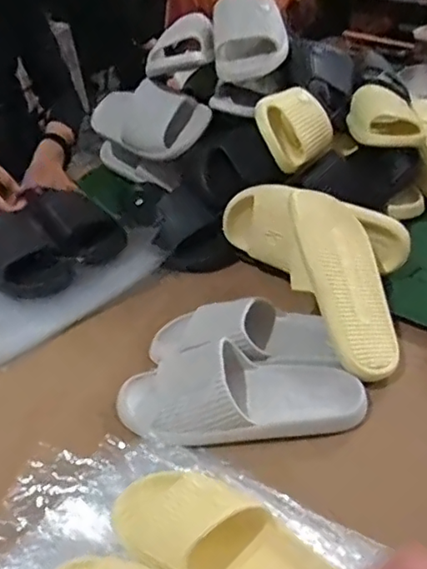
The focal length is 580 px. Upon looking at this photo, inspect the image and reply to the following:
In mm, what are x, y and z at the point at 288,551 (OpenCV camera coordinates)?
(69, 246, 493)

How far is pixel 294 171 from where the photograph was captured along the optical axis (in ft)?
3.04

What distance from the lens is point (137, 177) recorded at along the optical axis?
1161mm

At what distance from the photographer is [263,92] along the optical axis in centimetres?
102.4

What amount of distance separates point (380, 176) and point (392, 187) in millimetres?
30

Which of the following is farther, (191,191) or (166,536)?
(191,191)

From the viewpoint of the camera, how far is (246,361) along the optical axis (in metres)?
0.69

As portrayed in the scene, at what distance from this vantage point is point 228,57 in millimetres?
1009

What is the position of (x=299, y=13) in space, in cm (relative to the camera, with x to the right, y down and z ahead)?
(35.4, -106.1, 255.7)

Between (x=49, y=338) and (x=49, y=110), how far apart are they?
2.711 ft

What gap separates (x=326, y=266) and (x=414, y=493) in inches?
12.19

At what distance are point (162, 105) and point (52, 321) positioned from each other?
0.43m

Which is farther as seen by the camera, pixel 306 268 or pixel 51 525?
pixel 306 268

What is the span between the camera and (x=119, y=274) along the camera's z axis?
36.16 inches

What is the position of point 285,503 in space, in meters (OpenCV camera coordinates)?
(0.073, 0.222, 0.552)

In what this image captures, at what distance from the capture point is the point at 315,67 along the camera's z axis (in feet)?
3.32

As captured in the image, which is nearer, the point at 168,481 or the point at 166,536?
the point at 166,536

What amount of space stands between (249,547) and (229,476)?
0.11 metres

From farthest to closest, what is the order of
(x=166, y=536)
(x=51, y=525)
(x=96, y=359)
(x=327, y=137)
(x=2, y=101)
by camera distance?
(x=2, y=101) > (x=327, y=137) > (x=96, y=359) > (x=51, y=525) > (x=166, y=536)

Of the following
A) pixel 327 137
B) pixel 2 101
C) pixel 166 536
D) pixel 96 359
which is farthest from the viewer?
pixel 2 101

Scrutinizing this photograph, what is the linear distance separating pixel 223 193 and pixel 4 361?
41.7 cm

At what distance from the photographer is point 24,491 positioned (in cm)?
57.9

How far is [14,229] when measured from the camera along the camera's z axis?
96.4cm
